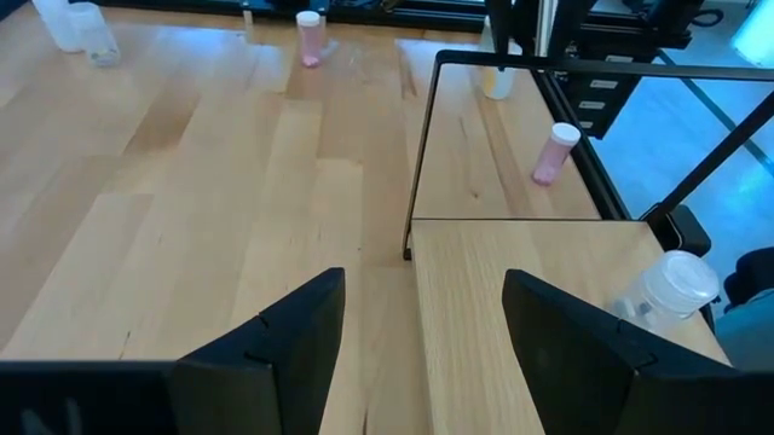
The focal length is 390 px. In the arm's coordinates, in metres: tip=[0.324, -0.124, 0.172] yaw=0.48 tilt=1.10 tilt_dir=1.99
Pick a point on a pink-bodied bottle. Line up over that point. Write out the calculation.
Pink-bodied bottle: pixel (565, 134)
Spot straight below the gripper: below the image
Gap right in the image ≈ 0.164 m
Gap up in the image ≈ 0.247 m
Image right, in the arm's axes = (cos(yaw), sin(yaw)) = (cos(0.48), sin(0.48)) = (0.887, 0.462)
Image up, in the arm's axes = (-sin(yaw), cos(yaw)) = (-0.462, 0.887)
Move = gap right × image right + gap up × image up = 0.164 × (0.887, 0.462) + 0.247 × (-0.462, 0.887) = (0.031, 0.295) m
New position = tip + move = (0.324, -0.124) + (0.031, 0.295) = (0.355, 0.171) m
Length of the move = √(0.031² + 0.295²) = 0.297 m
Lined up already (within 0.02 m)? 0.297 ≥ 0.02, so no
